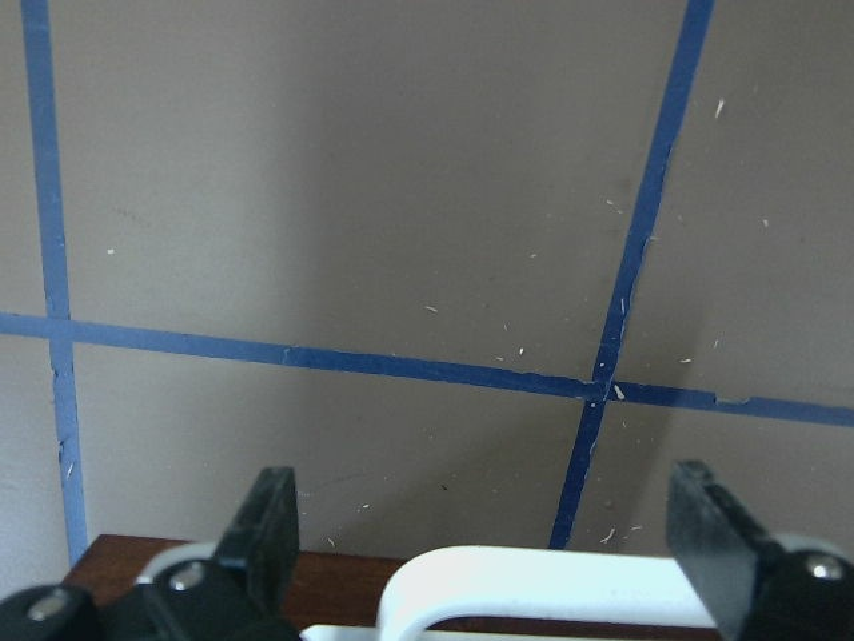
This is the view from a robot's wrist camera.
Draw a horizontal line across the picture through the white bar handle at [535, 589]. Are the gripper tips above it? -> Yes.
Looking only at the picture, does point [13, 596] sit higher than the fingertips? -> No.
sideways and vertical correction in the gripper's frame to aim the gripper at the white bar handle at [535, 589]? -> 0.016 m right, then 0.040 m down.
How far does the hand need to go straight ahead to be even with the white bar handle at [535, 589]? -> 0.009 m.
